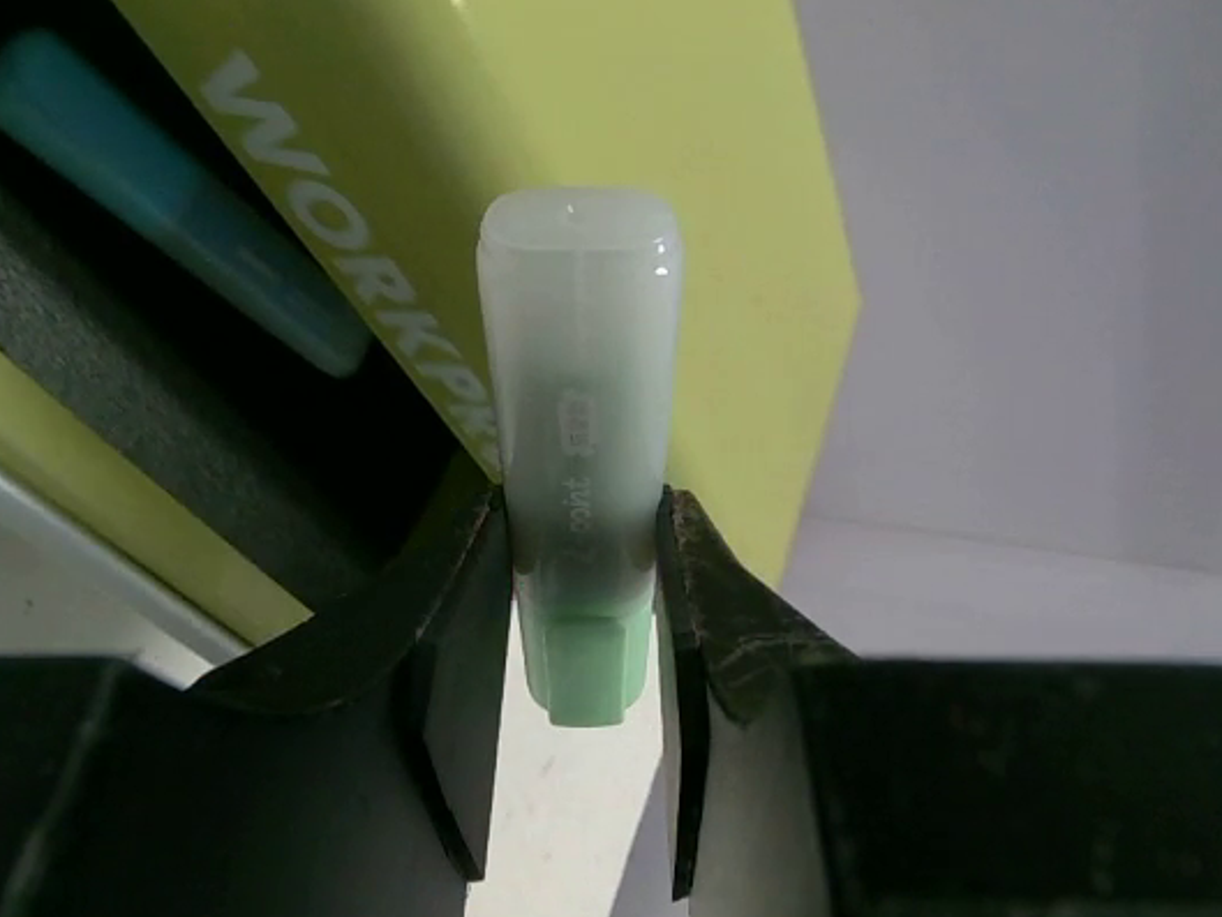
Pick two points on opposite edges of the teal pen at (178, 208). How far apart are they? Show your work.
Actual size ≈ 2.1 cm
Endpoints: (153, 242), (206, 172)
Size in the image = √((206 - 153)² + (242 - 172)²) = 88 px
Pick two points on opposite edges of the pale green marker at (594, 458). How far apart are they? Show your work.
Actual size ≈ 2.2 cm
Endpoints: (502, 458), (664, 458)
Size in the image = 664 - 502 = 162 px
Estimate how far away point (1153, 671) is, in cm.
3.4
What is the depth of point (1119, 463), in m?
0.62
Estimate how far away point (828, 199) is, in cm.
30.1
